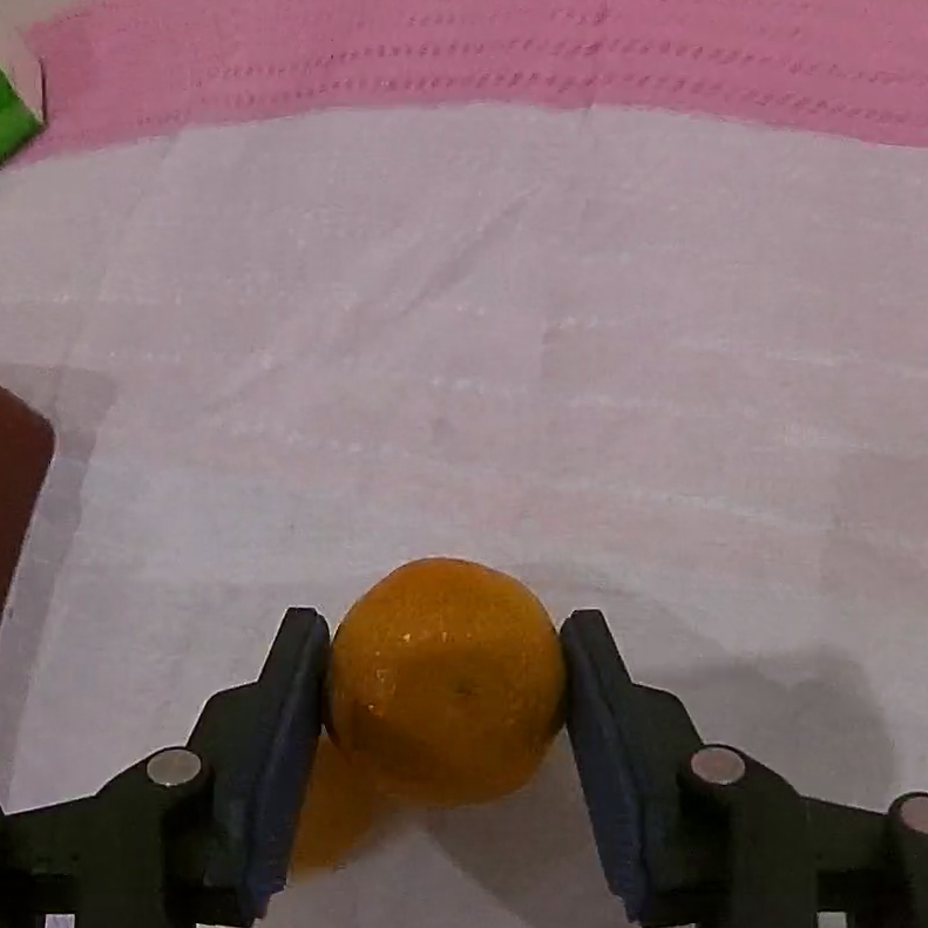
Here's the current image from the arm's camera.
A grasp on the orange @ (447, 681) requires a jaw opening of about 3.5 centimetres.
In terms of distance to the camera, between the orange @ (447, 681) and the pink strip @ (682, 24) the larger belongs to the pink strip.
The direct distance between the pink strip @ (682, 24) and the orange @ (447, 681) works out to 21.6 centimetres.
